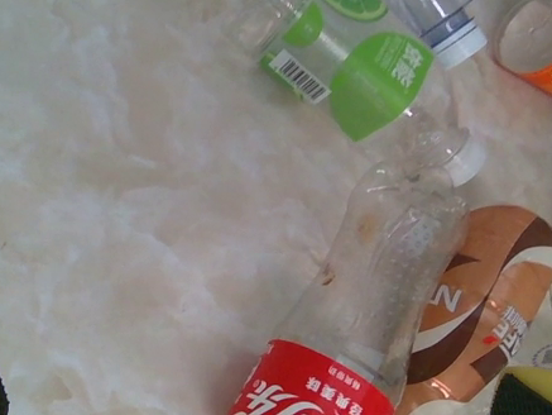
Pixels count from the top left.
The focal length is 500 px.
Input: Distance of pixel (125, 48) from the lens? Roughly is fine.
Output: ~10 inches
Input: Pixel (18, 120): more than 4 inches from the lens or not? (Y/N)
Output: Y
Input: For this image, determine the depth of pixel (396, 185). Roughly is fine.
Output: ~10 inches
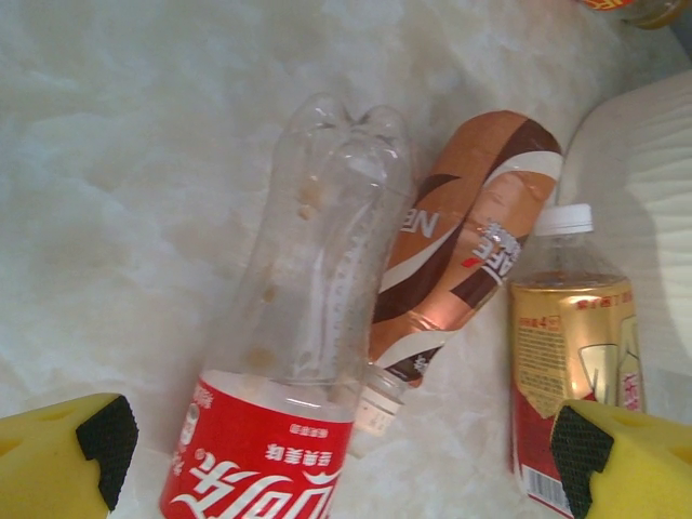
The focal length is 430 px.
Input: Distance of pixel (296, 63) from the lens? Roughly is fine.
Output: ~8 inches
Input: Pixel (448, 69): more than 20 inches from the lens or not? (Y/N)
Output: N
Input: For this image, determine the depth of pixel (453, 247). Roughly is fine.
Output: ~7 inches
